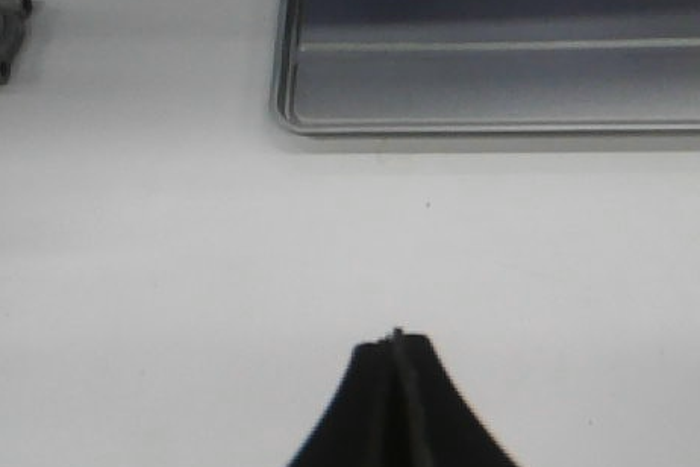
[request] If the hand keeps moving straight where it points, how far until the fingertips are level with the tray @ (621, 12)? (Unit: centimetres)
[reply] 27.2 cm
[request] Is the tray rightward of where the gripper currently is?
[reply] yep
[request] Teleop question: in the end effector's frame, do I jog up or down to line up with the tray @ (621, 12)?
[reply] up
